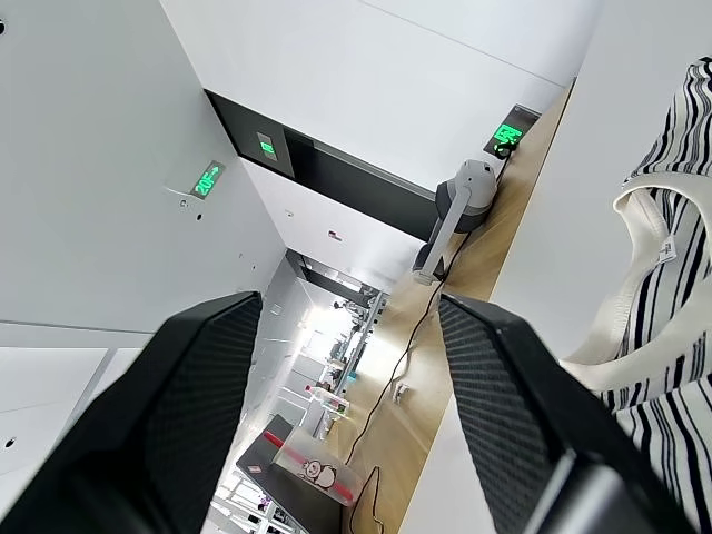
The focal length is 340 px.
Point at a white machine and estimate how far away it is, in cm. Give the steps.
Pixel: (463, 197)
Opposite edges: (430, 284), (477, 162)
Size in the image = √((477 - 430)² + (284 - 162)²) = 131 px
Real size ≈ 26.8 cm
Depth = focal length × real size / size in the image = 340 × 26.8 / 131 = 69.6 cm
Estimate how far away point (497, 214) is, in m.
0.608
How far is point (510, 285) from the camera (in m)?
0.407
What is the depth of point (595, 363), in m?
0.213
